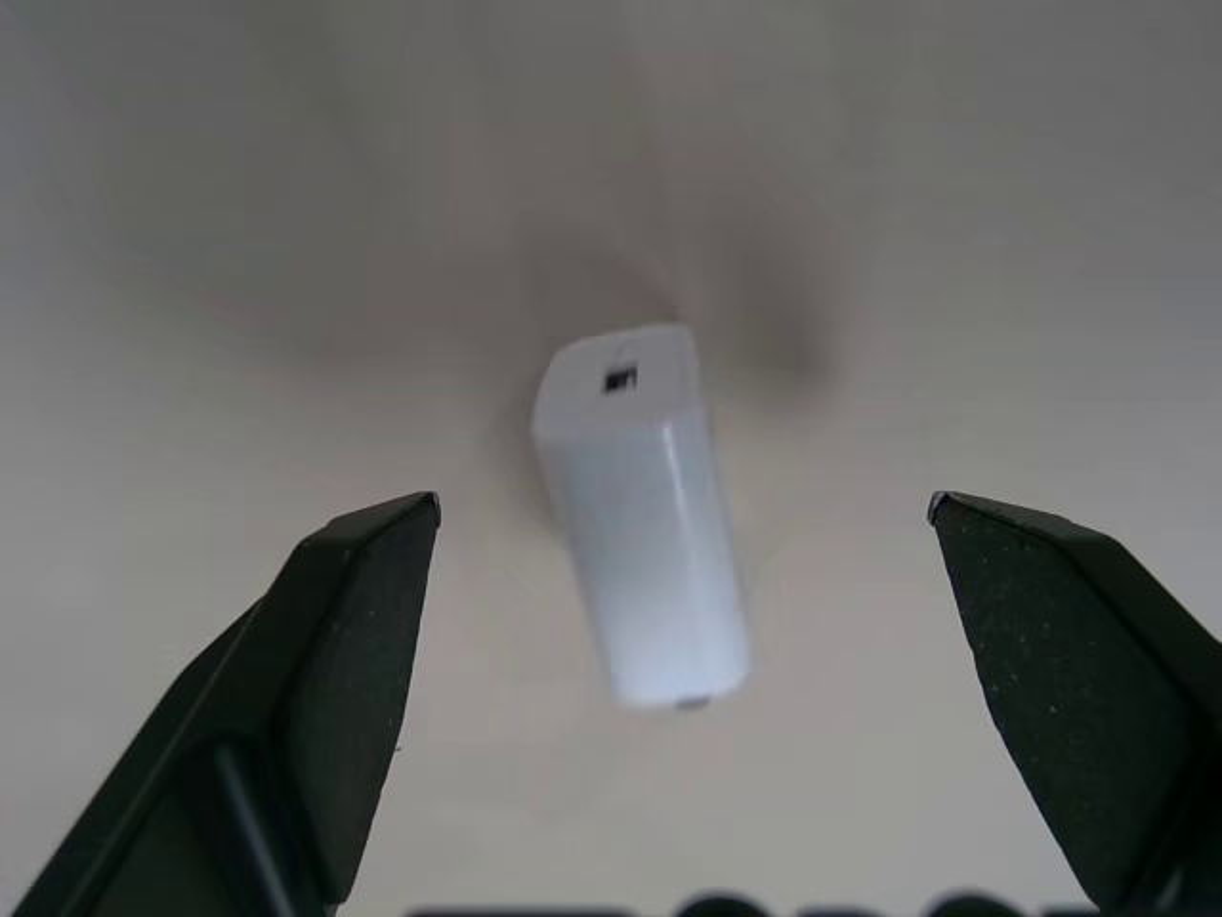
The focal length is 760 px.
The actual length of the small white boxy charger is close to six centimetres.
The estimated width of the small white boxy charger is two centimetres.
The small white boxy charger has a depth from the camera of ten centimetres.
